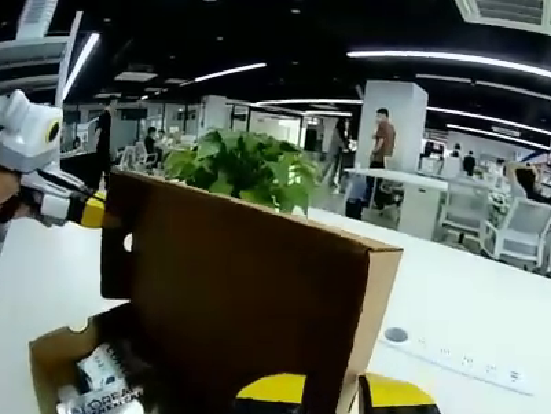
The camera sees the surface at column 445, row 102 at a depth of 523 cm.
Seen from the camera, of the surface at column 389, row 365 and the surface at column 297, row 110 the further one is the surface at column 297, row 110.
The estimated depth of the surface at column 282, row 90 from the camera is 582 cm.
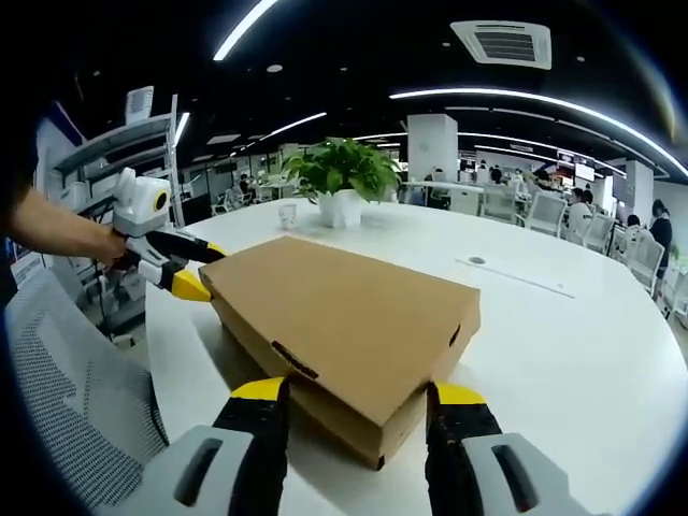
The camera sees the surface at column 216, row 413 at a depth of 16 cm.
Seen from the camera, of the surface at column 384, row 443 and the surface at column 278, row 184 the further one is the surface at column 278, row 184.
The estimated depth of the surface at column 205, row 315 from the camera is 31 cm.
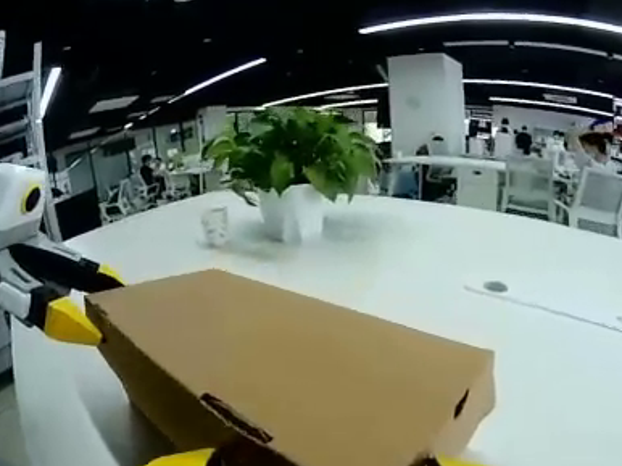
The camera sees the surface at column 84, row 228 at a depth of 226 cm.
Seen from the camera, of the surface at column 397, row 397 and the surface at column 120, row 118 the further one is the surface at column 120, row 118.
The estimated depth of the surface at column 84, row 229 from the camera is 226 cm.
